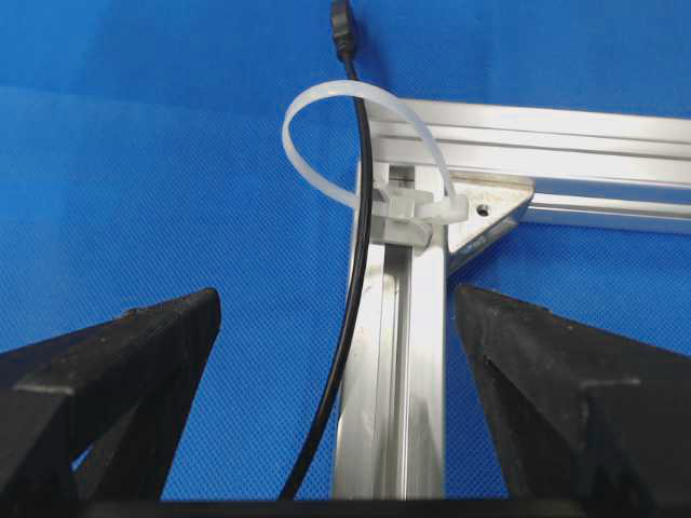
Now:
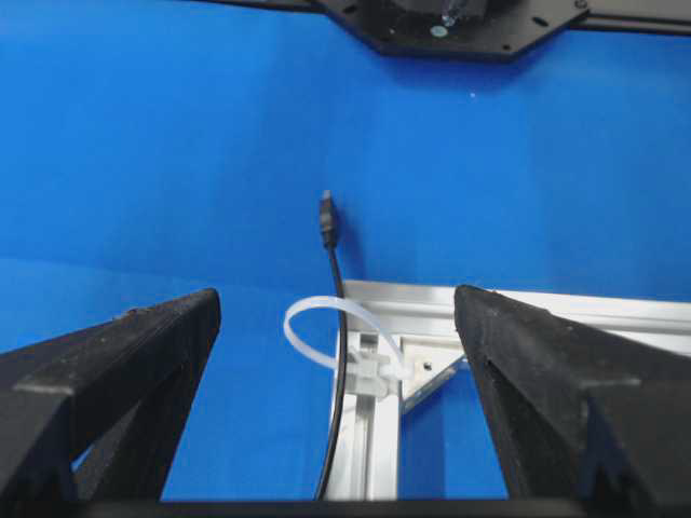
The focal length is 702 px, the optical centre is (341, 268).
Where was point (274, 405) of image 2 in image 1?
[270, 265]
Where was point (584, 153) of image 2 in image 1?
out of view
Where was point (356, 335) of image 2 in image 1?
[384, 166]
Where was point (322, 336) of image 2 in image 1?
[334, 177]
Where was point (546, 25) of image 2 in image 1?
out of view
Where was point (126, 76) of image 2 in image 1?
out of view
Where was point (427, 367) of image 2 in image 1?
[481, 212]
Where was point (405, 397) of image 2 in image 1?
[452, 251]
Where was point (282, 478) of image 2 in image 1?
[280, 360]
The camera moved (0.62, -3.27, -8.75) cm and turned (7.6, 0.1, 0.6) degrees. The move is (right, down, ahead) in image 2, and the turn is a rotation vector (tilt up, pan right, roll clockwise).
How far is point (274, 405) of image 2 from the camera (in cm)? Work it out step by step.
Same point in image 1: (270, 265)
Lens distortion: small
Without the rotation = (270, 265) rotated by (-7.6, -0.1, -0.6) degrees = (269, 359)
Shift in y = 359 - 405 = -46 px
Pixels from centre = 359 - 268 = 91 px
Depth = (focal length * move down - pixels from centre * move ahead) / shift = (702 * (-3.27) - 91 * (-8.75)) / (-46) = (-2295.54 - (-796.25)) / (-46) = -1499.29 / (-46) = 32.6 cm
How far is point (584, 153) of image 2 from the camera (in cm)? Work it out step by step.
Same point in image 1: out of view, so can't triangulate
Depth by eye: about 43.0 cm
